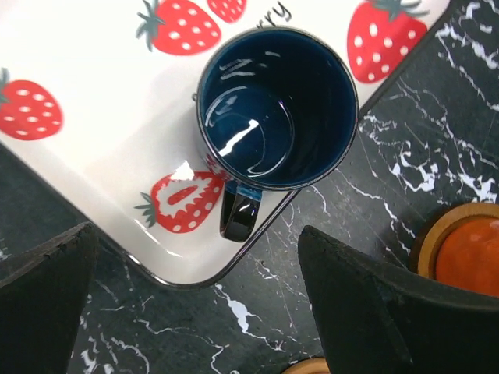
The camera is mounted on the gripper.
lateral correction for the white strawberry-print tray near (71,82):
Left.
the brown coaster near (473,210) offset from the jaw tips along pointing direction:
7.9 centimeters.
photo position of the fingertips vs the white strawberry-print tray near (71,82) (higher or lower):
Lower.
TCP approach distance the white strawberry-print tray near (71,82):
14.3 centimeters.
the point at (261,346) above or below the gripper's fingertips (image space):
Below.
